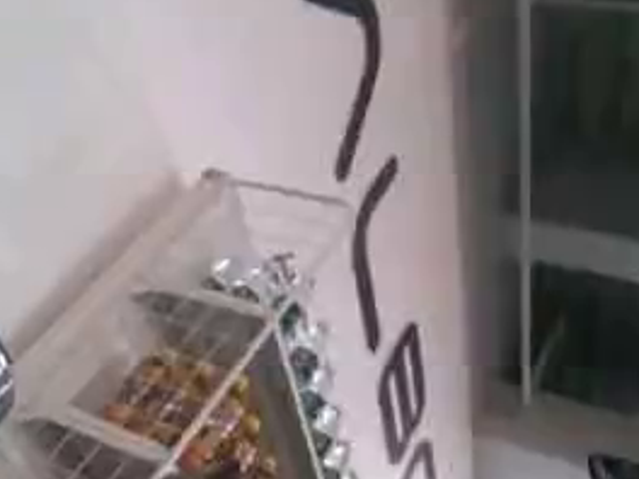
Query: what is distance of point x=620, y=42 to the camera
No need to be exact.
Result: ~0.30 m.
Query: Give the 3D distance separating point x=59, y=189 and point x=620, y=42. No need to be exact.
Result: ~0.24 m.
Query: Along the viewing direction, how far away is point x=59, y=189? No need to be exact.
Result: ~0.13 m.
Query: Please tell me whether point x=6, y=148 or point x=628, y=330 is farther from the camera.
Result: Point x=628, y=330.
Query: What's the depth to point x=102, y=165? No need to be exact.
Result: ~0.14 m.
